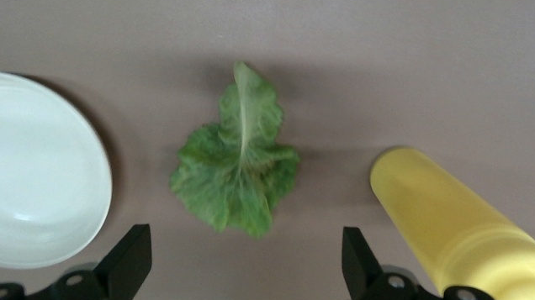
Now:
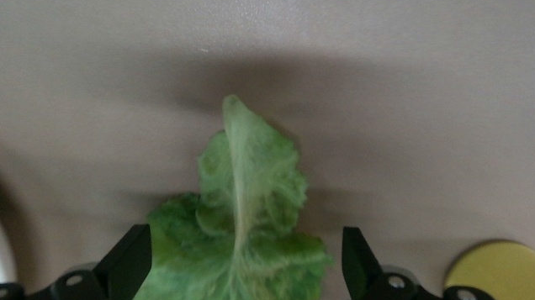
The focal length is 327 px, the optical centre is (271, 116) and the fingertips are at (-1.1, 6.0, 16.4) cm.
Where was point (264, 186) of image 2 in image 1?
[257, 112]
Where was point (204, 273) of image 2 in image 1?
[224, 166]
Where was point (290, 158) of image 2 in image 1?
[272, 96]
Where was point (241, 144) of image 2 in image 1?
[244, 86]
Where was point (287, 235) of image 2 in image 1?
[271, 143]
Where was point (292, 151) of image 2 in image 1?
[272, 91]
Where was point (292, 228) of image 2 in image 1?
[274, 137]
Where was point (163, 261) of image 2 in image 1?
[199, 161]
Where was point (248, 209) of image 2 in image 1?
[248, 126]
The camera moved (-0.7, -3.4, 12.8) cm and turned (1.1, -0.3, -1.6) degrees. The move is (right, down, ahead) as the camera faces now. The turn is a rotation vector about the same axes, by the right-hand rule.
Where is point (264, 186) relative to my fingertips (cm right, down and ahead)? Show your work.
In image 1: (257, 112)
Lens distortion: small
Without the rotation = (257, 112) rotated by (-1.1, 0.3, 1.6) degrees = (259, 118)
Disparity in y = 118 - 186 = -68 px
Pixels from centre = 118 - 116 = 2 px
Depth = (focal length × move down - pixels from centre × move ahead) / disparity = (327 × (-3.4) - 2 × 12.8) / (-68) = (-1111.8 - 25.6) / (-68) = -1137.4 / (-68) = 16.7 cm
Right of the camera = (x - centre x) × depth / focal length = (264 - 271) × 16.7 / 327 = -0.4 cm
Down from the camera = (y - centre y) × depth / focal length = (186 - 116) × 16.7 / 327 = 3.6 cm
Offset = (right, down, depth) - fingertips = (-0.4, 3.6, 16.7) - (-1.1, 6.0, 16.4) = (0.7, -2.4, 0.3) cm
Between the fingers? no
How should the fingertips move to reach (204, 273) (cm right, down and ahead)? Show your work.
In image 1: (224, 166)
Lens distortion: small
Without the rotation = (224, 166) rotated by (-1.1, 0.3, 1.6) degrees = (224, 171)
Disparity in y = 171 - 273 = -102 px
Pixels from centre = 171 - 116 = 55 px
Depth = (focal length × move down - pixels from centre × move ahead) / disparity = (327 × (-3.4) - 55 × 12.8) / (-102) = (-1111.8 - 704) / (-102) = -1815.8 / (-102) = 17.8 cm
Right of the camera = (x - centre x) × depth / focal length = (204 - 271) × 17.8 / 327 = -3.6 cm
Down from the camera = (y - centre y) × depth / focal length = (273 - 116) × 17.8 / 327 = 8.5 cm
Offset = (right, down, depth) - fingertips = (-3.6, 8.5, 17.8) - (-1.1, 6.0, 16.4) = (-2.5, 2.5, 1.4) cm
Between the fingers? no
